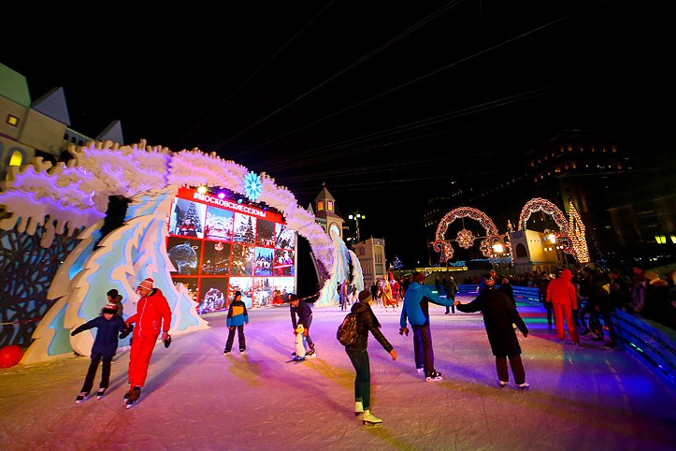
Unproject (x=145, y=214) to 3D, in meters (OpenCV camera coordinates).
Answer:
(-6.02, -0.32, 8.30)

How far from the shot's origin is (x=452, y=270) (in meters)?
34.5

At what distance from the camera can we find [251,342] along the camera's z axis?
7.72 meters

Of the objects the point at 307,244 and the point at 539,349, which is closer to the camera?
the point at 539,349

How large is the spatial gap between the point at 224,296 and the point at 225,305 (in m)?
0.64

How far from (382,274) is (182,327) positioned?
23497 mm

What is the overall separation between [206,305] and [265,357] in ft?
34.2

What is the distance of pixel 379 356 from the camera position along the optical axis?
19.6 ft

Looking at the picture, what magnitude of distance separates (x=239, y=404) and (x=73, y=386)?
11.2 feet

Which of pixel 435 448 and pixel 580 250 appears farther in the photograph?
pixel 580 250

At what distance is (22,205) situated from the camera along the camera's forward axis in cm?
694

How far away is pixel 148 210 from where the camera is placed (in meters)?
8.39

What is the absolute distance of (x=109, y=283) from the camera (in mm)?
6880

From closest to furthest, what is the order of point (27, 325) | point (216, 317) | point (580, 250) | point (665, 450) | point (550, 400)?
point (665, 450), point (550, 400), point (27, 325), point (216, 317), point (580, 250)

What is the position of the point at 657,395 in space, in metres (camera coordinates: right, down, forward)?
(4.15, 2.21, 3.41)

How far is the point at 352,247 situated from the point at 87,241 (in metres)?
24.0

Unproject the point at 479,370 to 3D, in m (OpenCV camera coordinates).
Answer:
(2.52, 2.60, 4.69)

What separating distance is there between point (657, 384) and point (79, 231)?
43.1ft

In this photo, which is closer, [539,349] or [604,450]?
[604,450]

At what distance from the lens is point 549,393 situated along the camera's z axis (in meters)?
3.65

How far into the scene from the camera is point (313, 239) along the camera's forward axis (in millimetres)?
16313

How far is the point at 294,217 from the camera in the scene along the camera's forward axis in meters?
14.9

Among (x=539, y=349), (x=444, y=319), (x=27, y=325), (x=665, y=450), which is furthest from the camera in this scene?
(x=444, y=319)
